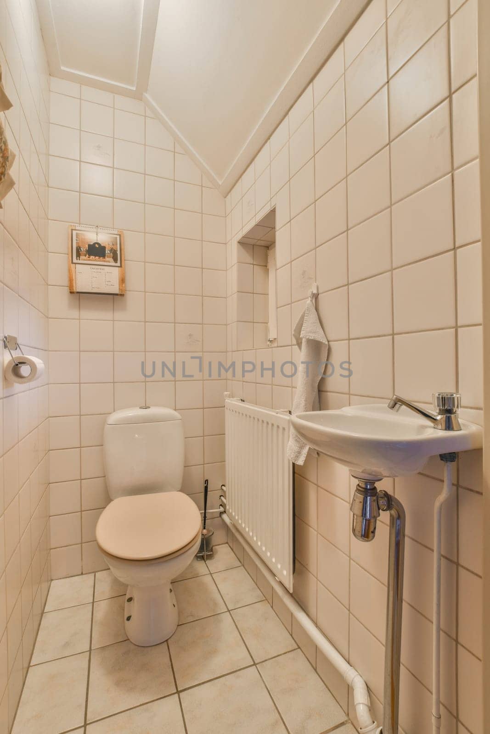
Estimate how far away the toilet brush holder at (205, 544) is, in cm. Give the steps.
Edge pixels: (211, 529), (203, 560)
Physical span: about 16.7 cm
Span in the image = sqrt((211 - 203)^2 + (560 - 529)^2) = 32 px
Focal length: about 340 px
Distance from the camera = focal length * physical span / span in the image = 340 * 16.7 / 32 = 177.4 cm
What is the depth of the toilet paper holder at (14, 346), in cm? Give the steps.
Edge pixels: (6, 334), (19, 365)
Physical span: about 9.1 cm
Span in the image = sqrt((19 - 6)^2 + (365 - 334)^2) = 34 px
Distance from the camera = focal length * physical span / span in the image = 340 * 9.1 / 34 = 91.0 cm
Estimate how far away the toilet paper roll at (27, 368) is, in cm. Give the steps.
Edge pixels: (4, 369), (44, 369)
Physical span: about 11.0 cm
Span in the image = 44 - 4 = 40 px
Distance from the camera = focal length * physical span / span in the image = 340 * 11.0 / 40 = 93.5 cm
